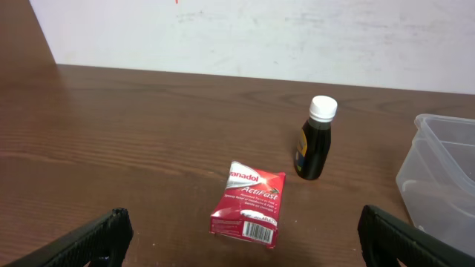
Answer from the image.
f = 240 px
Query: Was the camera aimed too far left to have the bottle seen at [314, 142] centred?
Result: yes
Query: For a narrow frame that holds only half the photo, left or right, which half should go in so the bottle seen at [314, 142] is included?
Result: right
